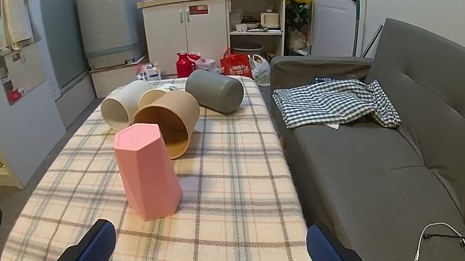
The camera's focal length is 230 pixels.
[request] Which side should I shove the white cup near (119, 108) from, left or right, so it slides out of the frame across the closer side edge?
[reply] right
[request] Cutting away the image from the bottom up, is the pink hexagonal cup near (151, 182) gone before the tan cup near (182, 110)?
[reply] yes
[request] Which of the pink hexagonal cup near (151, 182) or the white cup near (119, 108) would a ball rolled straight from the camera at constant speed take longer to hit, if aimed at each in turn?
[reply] the white cup
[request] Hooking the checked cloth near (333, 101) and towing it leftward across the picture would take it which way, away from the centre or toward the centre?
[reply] toward the centre
